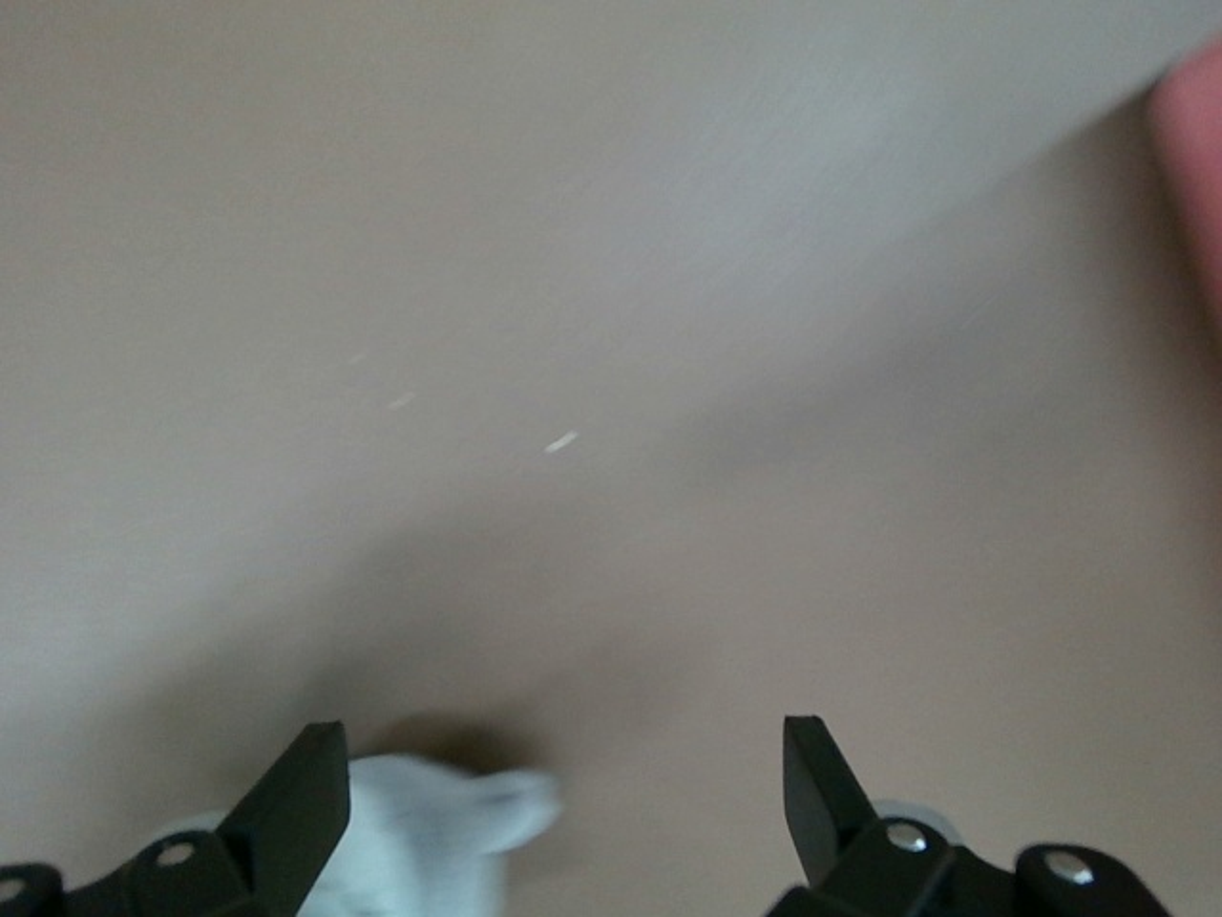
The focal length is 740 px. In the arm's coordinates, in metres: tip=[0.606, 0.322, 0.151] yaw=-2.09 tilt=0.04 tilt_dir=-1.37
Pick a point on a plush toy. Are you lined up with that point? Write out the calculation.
Plush toy: pixel (379, 870)
Spot straight below the gripper: (575, 569)
Error right in the picture ≈ -0.073 m
Error up in the picture ≈ -0.099 m
Picture right, in the arm's axes = (cos(yaw), sin(yaw)) = (cos(-2.09), sin(-2.09)) = (-0.496, -0.868)
Picture up, in the arm's axes = (-sin(yaw), cos(yaw)) = (0.868, -0.496)
Move = error right × picture right + error up × picture up = -0.073 × (-0.496, -0.868) + (-0.099) × (0.868, -0.496) = (-0.050, 0.112) m
Goal = tip + move = (0.606, 0.322) + (-0.050, 0.112) = (0.556, 0.434) m
Length of the move = √((-0.050)² + 0.112²) = 0.123 m
Lined up (within 0.02 m)? 0.123 ≥ 0.02, so no
